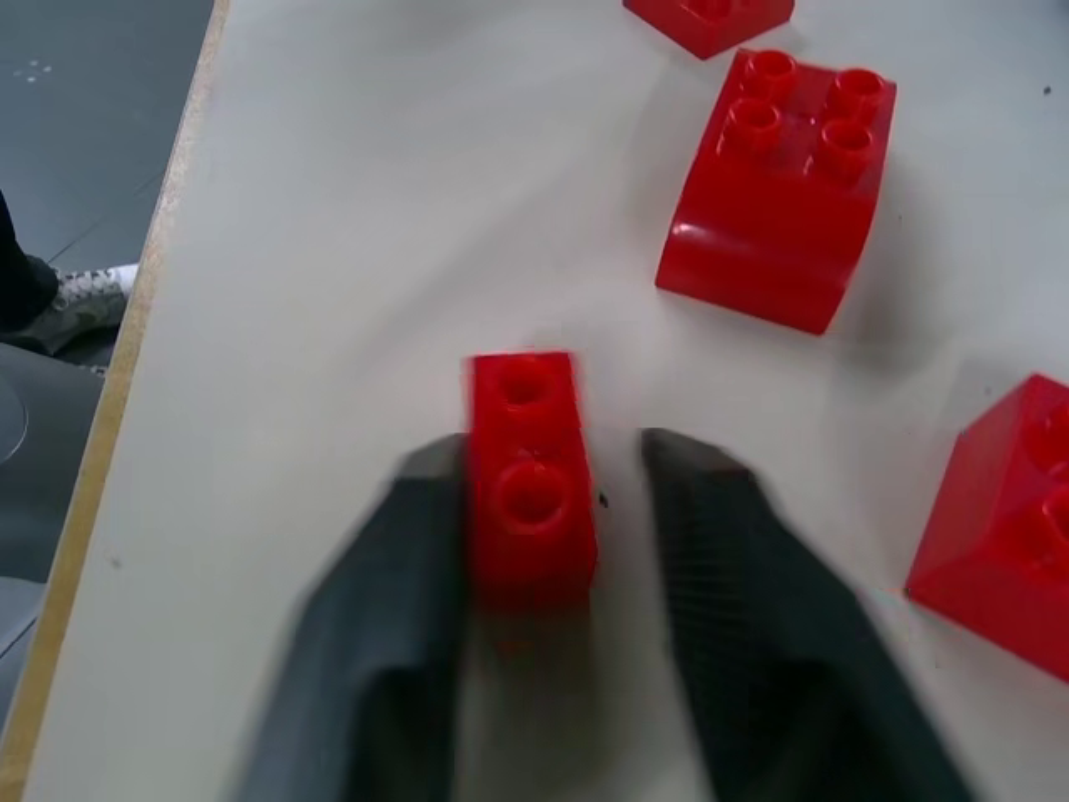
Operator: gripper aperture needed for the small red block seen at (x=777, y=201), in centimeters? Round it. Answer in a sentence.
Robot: The real-world width of the small red block seen at (x=777, y=201) is close to 3 centimetres.
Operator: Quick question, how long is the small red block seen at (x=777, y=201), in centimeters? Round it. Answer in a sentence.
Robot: The longest visible dimension of the small red block seen at (x=777, y=201) is 5 centimetres.
